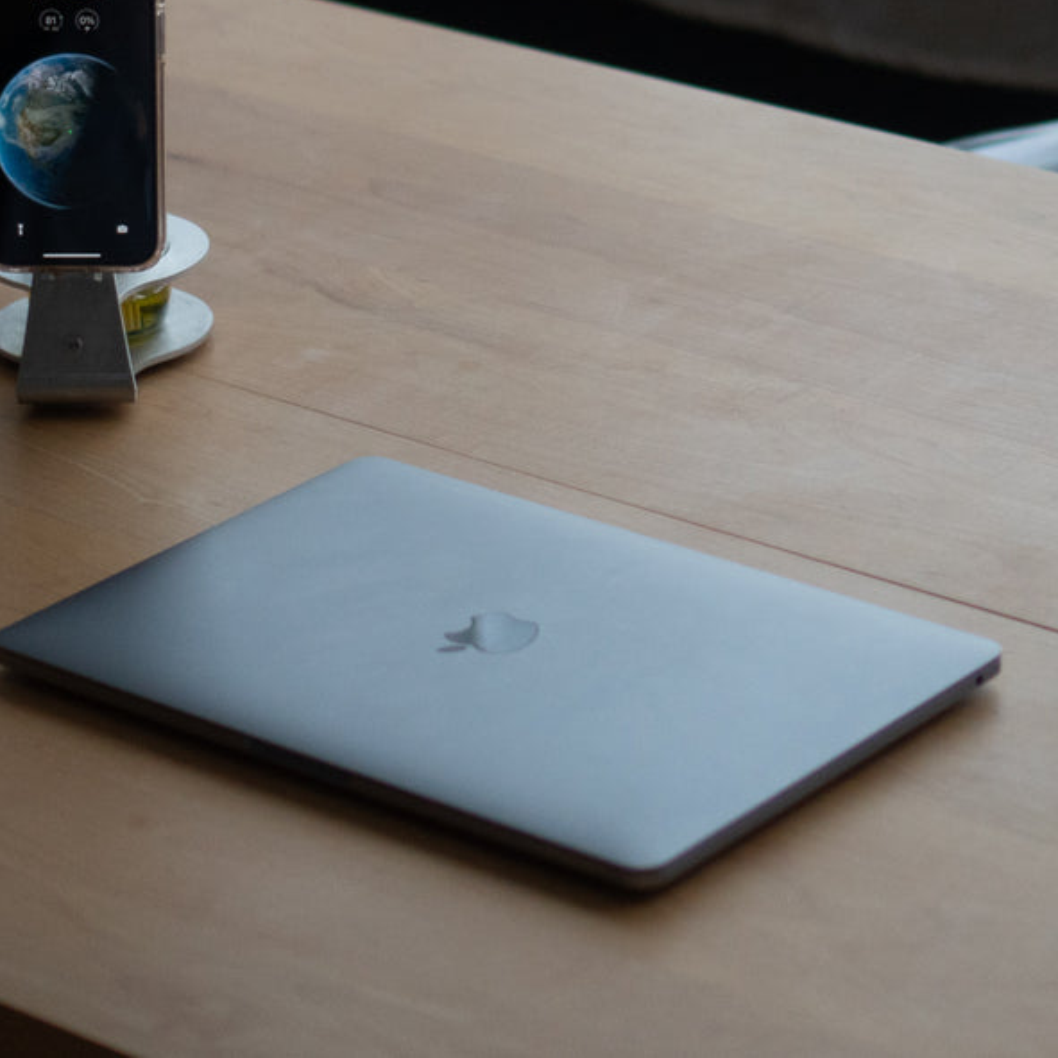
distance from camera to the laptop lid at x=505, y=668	1.6 metres
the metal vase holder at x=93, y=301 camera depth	1.8 metres
